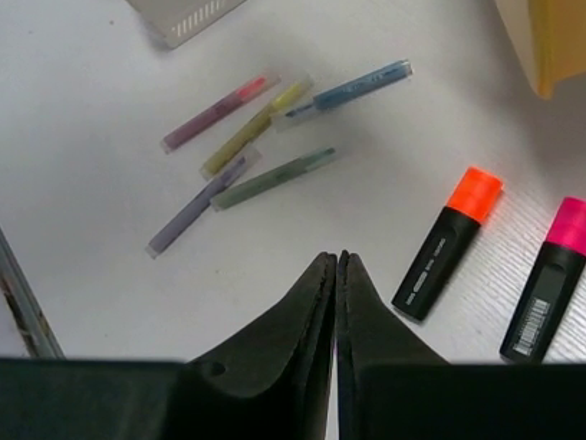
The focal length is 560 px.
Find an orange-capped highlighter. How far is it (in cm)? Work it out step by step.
Location: (471, 202)
Edges: (429, 233), (462, 253)
Size in the image = √((462 − 429)² + (253 − 233)²) = 39 px
Actual size ≈ 2.5 cm
Distance = focal length × actual size ÷ size in the image = 560 × 2.5 ÷ 39 = 35.9 cm
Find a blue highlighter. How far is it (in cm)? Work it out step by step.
Location: (395, 72)
Edges: (273, 123), (411, 66)
Size in the image = √((411 − 273)² + (123 − 66)²) = 149 px
Actual size ≈ 11.9 cm
Distance = focal length × actual size ÷ size in the image = 560 × 11.9 ÷ 149 = 44.7 cm
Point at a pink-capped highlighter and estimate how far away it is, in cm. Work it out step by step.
Location: (557, 268)
Edges: (530, 273), (572, 291)
Size in the image = √((572 − 530)² + (291 − 273)²) = 46 px
Actual size ≈ 2.6 cm
Distance = focal length × actual size ÷ size in the image = 560 × 2.6 ÷ 46 = 31.7 cm
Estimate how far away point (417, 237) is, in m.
0.382
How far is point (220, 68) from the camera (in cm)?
51.2
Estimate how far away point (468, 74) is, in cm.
42.2
